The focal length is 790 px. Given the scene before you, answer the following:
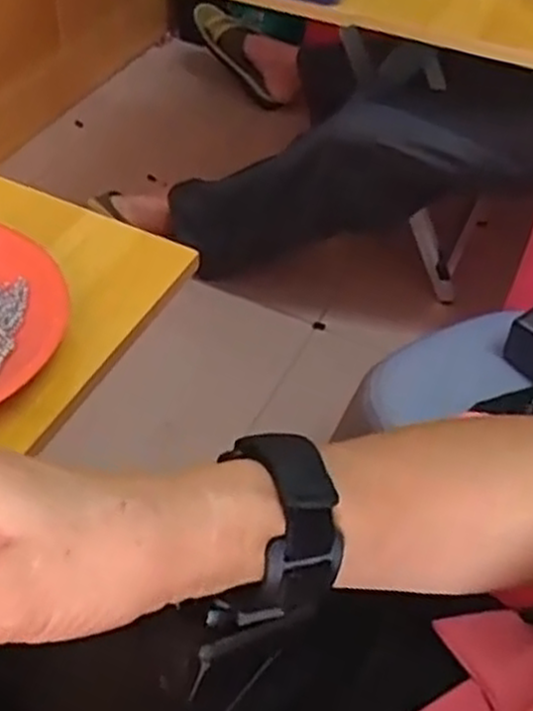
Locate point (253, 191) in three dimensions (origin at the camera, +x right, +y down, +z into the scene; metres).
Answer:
(-0.020, -0.226, 1.085)

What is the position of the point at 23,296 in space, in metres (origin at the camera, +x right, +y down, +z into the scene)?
(-0.156, -0.037, 0.493)

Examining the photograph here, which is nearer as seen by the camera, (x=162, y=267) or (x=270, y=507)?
(x=270, y=507)

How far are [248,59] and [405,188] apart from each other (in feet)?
2.533

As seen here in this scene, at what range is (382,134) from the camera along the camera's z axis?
0.918m

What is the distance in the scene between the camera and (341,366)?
1252mm

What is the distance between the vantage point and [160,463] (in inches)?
50.42

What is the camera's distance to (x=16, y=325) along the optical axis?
1.579 feet

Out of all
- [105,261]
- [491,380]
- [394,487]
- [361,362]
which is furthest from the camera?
[361,362]

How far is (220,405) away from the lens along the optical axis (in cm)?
128.3

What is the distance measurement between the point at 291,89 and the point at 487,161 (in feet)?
2.629

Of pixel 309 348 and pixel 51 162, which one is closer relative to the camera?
pixel 309 348

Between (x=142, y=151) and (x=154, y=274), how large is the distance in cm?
117.3

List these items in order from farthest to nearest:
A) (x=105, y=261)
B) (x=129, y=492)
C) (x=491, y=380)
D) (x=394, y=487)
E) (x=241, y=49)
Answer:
(x=241, y=49) → (x=491, y=380) → (x=105, y=261) → (x=394, y=487) → (x=129, y=492)

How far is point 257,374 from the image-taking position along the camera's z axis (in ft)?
4.166

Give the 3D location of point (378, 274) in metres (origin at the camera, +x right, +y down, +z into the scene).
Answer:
(0.174, -0.129, 1.261)

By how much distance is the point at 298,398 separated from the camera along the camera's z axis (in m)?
1.284

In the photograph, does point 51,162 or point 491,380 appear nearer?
point 491,380

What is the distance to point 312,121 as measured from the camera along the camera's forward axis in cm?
167.7

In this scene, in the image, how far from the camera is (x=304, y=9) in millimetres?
850

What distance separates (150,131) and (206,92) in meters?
0.141

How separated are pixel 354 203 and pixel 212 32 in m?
0.811

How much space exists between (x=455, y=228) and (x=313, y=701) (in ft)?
3.088
